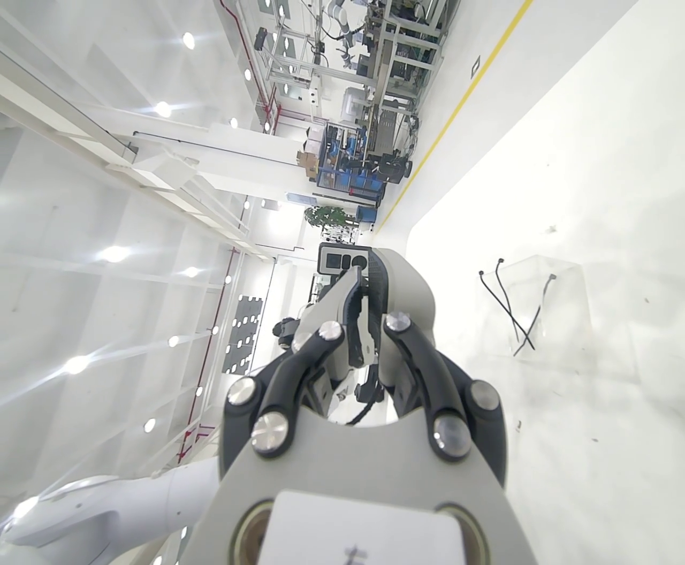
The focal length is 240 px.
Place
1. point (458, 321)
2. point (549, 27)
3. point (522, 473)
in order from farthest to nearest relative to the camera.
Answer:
1. point (549, 27)
2. point (458, 321)
3. point (522, 473)

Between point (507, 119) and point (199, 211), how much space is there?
5645 mm

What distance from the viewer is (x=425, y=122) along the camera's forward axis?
10.801 feet

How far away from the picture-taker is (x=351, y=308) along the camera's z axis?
0.10 meters

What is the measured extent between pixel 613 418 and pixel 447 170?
7.949ft

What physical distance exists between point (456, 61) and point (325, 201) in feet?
11.98

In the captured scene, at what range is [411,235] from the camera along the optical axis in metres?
0.75

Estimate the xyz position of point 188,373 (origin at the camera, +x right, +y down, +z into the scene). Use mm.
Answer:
(-4257, 2660, 5785)

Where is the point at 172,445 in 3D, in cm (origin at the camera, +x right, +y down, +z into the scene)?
(-426.1, 404.8, 532.3)

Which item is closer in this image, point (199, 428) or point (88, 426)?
point (88, 426)

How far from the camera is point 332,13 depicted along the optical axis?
9.065 ft

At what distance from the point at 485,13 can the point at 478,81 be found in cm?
62.8

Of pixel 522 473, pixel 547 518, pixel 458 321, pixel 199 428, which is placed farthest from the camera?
pixel 199 428

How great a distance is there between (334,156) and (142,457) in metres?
7.11

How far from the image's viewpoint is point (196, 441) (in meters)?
5.77

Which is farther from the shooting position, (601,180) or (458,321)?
(458,321)

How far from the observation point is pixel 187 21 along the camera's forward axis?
4306 mm

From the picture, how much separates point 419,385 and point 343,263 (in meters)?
0.20

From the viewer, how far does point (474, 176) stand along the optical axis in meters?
0.44

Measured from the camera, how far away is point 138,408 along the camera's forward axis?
179.90 inches

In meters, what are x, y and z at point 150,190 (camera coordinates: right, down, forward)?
(-3.975, -1.387, 4.453)

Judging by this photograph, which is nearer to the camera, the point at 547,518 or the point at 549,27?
the point at 547,518

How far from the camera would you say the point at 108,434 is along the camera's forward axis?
4054 mm
